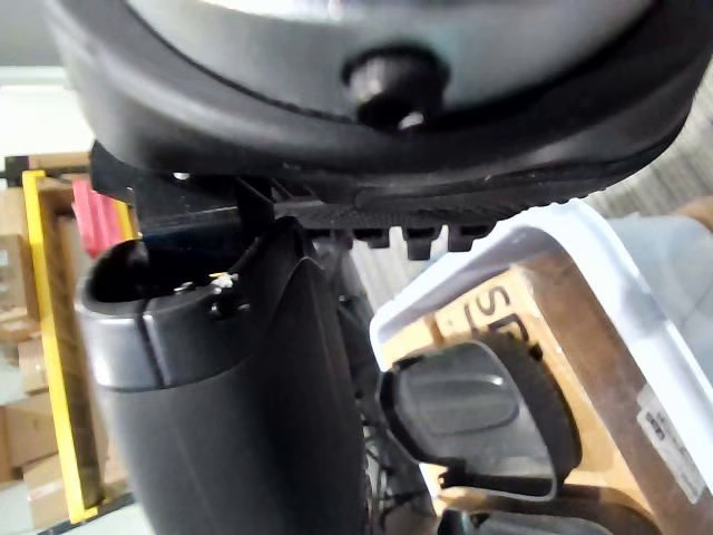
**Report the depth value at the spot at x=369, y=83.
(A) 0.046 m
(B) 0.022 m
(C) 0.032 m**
A

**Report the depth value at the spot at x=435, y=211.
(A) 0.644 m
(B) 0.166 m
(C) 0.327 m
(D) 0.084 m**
D

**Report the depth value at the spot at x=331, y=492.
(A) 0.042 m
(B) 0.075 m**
B

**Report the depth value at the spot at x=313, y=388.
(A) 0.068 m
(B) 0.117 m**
A

